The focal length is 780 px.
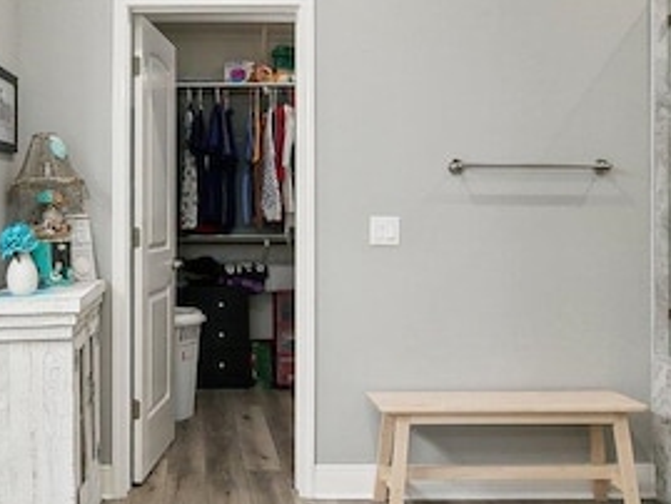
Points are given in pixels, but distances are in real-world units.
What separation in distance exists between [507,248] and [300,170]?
0.92 meters

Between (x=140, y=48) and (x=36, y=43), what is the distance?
1.44ft

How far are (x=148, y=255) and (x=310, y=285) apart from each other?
0.73 metres

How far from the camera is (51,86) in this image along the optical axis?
3.03m

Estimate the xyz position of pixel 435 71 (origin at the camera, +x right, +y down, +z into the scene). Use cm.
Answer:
(40, -76, 332)

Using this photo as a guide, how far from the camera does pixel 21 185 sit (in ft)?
9.32

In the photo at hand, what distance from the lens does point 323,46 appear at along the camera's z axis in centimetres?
323

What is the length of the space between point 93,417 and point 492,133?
78.1 inches

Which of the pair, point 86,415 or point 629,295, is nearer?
point 86,415

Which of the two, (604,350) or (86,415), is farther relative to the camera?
(604,350)

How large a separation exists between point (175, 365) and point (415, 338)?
147 centimetres

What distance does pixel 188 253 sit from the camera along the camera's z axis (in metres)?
5.39

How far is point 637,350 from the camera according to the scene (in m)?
3.53

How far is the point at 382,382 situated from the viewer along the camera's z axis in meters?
3.35

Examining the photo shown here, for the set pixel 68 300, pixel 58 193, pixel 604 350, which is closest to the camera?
pixel 68 300

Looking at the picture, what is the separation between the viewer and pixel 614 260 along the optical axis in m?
3.50

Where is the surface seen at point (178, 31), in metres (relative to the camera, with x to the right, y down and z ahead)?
(-1.12, -1.57, 5.34)

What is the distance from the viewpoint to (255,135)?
495 centimetres

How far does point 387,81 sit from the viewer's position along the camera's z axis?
3285 mm

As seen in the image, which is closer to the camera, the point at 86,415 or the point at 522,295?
the point at 86,415

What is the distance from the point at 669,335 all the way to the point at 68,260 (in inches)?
98.0

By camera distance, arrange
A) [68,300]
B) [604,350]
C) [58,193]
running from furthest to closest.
[604,350] → [58,193] → [68,300]

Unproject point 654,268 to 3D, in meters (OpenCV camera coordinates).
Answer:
(1.29, 0.06, 3.53)
